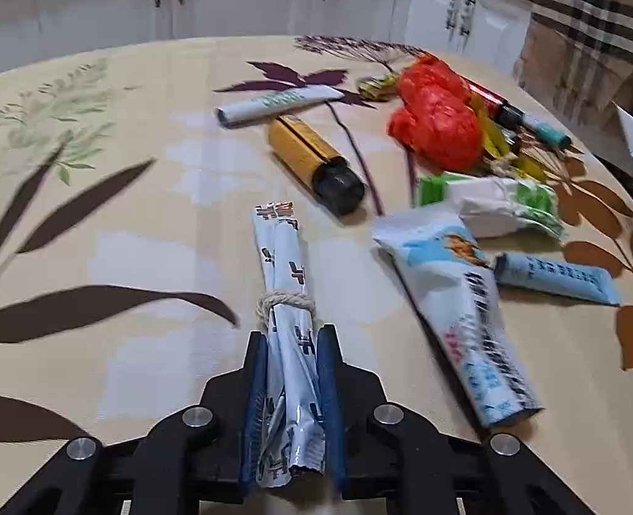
Prompt: For the log: distance between point column 452, row 462 and point column 85, row 379?
(1) 4.6 inches (2) 8.1 inches (3) 14.3 inches (4) 2.6 inches
Response: (1) 4.6 inches

Prompt: For point column 508, row 449 and point column 306, row 93, which is farther from the camera?
(1) point column 306, row 93 (2) point column 508, row 449
Response: (1) point column 306, row 93

Prompt: Range to point column 101, row 420?
(1) 1.9 inches (2) 0.9 inches (3) 8.8 inches (4) 4.0 inches
Response: (4) 4.0 inches

Prompt: which of point column 79, row 195 and point column 452, row 462 does the camera see from farther away
(1) point column 79, row 195 (2) point column 452, row 462
Response: (1) point column 79, row 195

Prompt: Depth of point column 85, row 379 from the viewer?
(1) 2.4 inches (2) 4.4 inches (3) 8.0 inches (4) 1.3 inches
Response: (2) 4.4 inches

